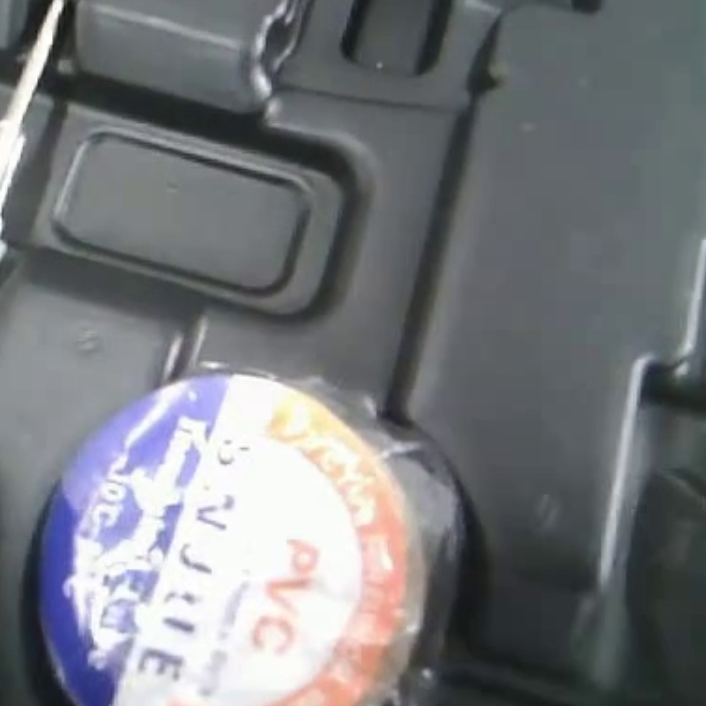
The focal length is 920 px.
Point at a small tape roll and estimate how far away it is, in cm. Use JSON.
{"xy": [231, 583], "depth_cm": 11.8}
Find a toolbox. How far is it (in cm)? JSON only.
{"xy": [485, 156], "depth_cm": 14.5}
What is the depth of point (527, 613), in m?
0.131
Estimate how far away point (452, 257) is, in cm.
14.1
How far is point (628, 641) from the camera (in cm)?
12.9
